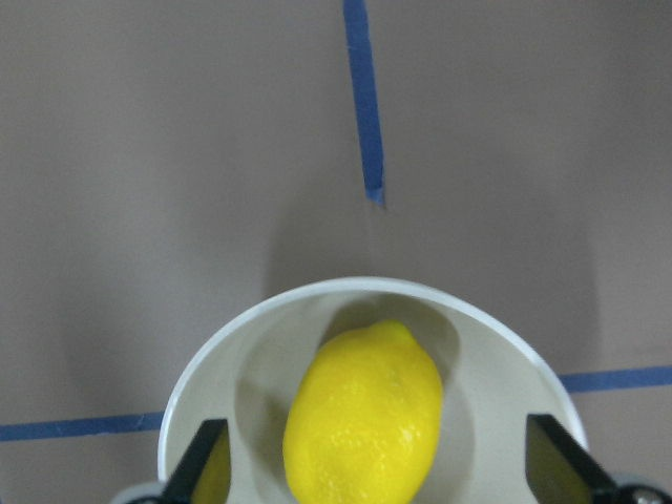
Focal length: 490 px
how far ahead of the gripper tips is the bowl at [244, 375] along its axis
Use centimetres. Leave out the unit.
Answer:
6.1
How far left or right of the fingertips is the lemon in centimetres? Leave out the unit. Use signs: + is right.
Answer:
-0.4
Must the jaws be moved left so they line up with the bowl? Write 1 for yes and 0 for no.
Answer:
1
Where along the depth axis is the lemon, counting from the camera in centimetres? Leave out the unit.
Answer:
18.1
